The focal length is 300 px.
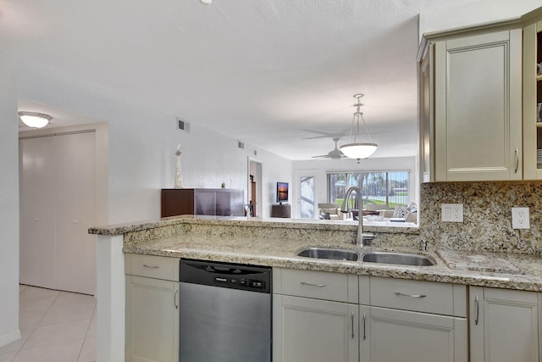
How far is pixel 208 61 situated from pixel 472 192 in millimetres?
2257

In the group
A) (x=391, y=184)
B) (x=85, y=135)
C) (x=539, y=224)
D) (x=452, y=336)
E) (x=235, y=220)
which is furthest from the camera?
(x=391, y=184)

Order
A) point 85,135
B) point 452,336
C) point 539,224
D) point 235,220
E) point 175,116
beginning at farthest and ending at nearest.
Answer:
point 175,116, point 85,135, point 235,220, point 539,224, point 452,336

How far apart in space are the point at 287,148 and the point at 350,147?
3540mm

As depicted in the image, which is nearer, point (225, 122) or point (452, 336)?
point (452, 336)

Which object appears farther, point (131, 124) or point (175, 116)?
point (175, 116)

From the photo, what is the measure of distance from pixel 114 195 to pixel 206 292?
2180 millimetres

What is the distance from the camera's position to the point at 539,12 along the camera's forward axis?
1.45 m

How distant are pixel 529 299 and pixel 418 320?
1.46ft

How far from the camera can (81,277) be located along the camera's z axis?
145 inches

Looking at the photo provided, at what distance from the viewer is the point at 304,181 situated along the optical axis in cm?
1069

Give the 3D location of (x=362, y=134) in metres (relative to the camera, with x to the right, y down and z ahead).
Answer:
(1.83, -0.93, 5.94)

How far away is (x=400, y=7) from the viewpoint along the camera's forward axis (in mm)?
1875

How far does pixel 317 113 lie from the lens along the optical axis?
431 cm

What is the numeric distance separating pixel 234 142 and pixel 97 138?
9.88 ft

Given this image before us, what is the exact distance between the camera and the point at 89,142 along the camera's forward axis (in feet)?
11.8

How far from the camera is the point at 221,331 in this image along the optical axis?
1.75m

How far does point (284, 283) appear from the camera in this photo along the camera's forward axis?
5.38ft

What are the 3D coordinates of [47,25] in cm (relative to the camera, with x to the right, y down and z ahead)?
(-154, -108, 206)

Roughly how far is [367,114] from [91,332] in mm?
4197

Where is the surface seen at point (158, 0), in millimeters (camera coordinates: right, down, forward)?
(-676, -1087, 1794)

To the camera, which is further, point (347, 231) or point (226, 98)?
point (226, 98)

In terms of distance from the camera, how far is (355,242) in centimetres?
208
